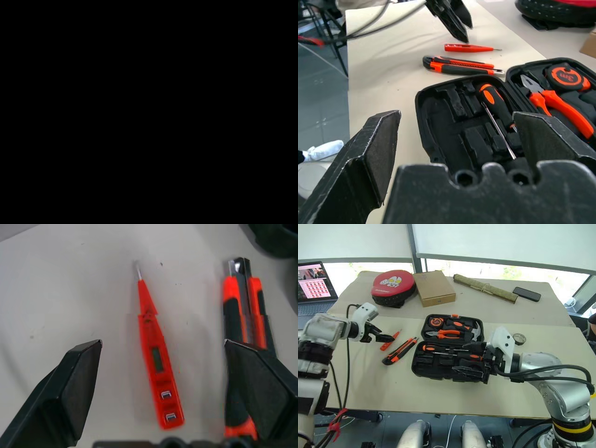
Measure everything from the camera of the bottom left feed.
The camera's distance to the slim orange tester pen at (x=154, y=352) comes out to thirteen centimetres.
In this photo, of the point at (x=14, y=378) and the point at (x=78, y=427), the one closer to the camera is the point at (x=78, y=427).
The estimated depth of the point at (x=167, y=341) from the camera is fourteen centimetres.
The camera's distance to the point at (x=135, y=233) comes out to sixteen centimetres.
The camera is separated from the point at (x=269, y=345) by thirteen centimetres.
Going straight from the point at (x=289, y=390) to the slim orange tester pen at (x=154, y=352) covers eight centimetres.
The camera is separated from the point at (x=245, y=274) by fourteen centimetres.
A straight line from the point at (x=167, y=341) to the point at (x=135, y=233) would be ten centimetres long.
